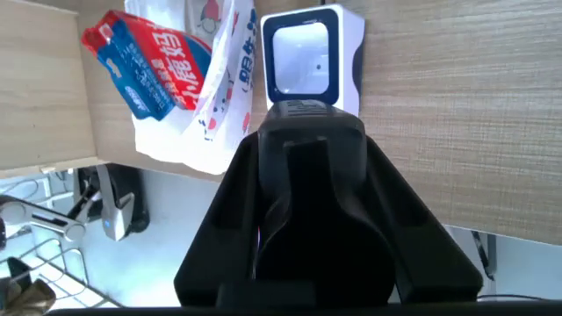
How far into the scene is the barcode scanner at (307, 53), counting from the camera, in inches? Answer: 10.9
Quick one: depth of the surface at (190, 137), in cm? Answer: 34.1
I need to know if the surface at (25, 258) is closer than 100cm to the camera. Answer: no
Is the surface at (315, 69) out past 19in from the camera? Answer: no
